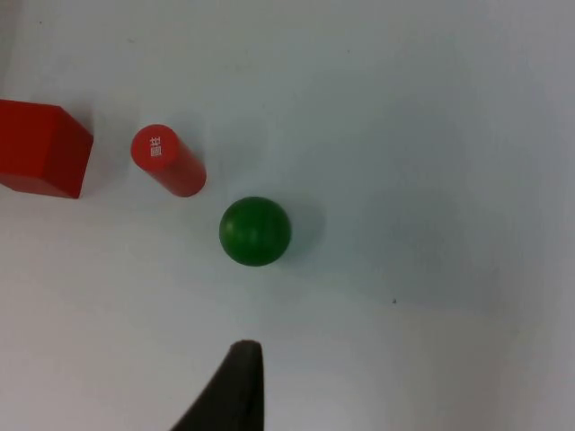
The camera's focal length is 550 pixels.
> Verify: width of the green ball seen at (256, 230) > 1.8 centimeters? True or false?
True
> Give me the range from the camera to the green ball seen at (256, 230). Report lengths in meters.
0.321 meters
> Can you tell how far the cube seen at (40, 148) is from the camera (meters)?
0.337 meters
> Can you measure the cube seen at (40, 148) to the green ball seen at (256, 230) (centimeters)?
14.2 centimeters
